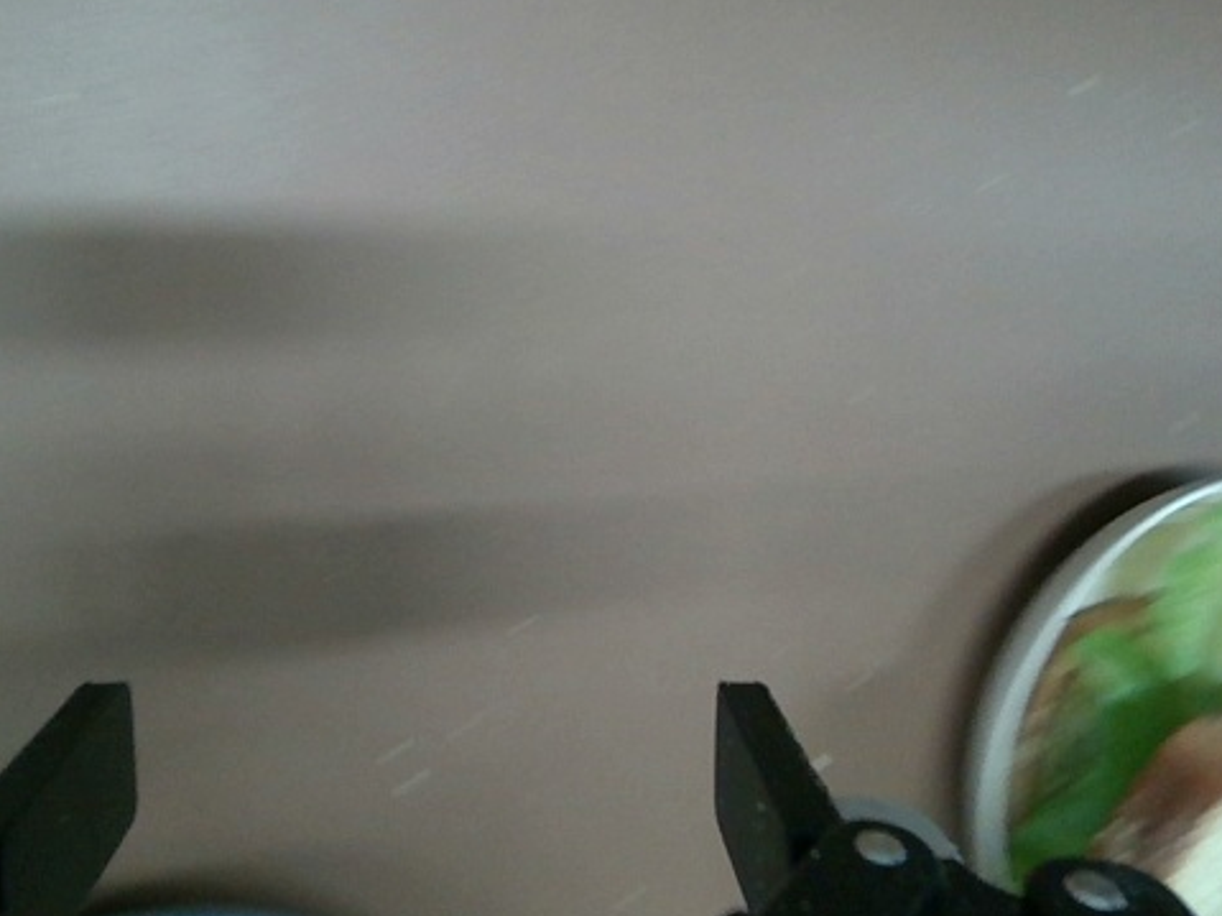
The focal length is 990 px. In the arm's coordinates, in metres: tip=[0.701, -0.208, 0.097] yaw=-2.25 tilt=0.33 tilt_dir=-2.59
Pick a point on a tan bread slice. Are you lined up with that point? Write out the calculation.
Tan bread slice: at (1210, 815)
Going straight down, the gripper lands at: (329, 491)
Gap right in the picture ≈ 0.248 m
Gap up in the picture ≈ -0.113 m
Picture right, in the arm's axes = (cos(yaw), sin(yaw)) = (cos(-2.25), sin(-2.25)) = (-0.628, -0.778)
Picture up, in the arm's axes = (-sin(yaw), cos(yaw)) = (0.778, -0.628)
Move = gap right × picture right + gap up × picture up = 0.248 × (-0.628, -0.778) + (-0.113) × (0.778, -0.628) = (-0.244, -0.122) m
Target = tip + move = (0.701, -0.208) + (-0.244, -0.122) = (0.457, -0.330) m
Distance to move = √((-0.244)² + (-0.122)²) = 0.273 m
Lined up (within 0.02 m)? 0.273 ≥ 0.02, so no
